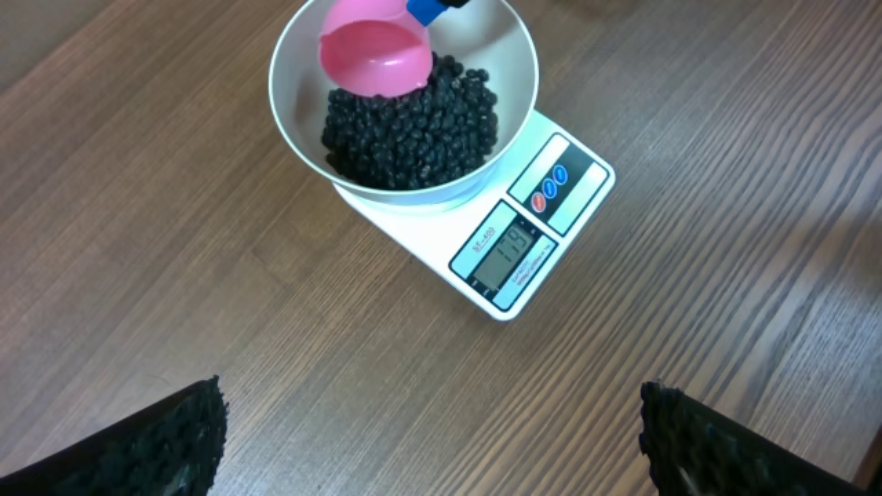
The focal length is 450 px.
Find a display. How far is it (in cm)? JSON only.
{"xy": [500, 261], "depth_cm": 33.1}
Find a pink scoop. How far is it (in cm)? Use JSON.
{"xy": [375, 48], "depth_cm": 28.3}
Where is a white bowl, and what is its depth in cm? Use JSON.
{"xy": [478, 32], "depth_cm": 32.2}
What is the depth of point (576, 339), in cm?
33.5
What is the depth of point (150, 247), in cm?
35.7
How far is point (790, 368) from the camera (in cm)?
32.8
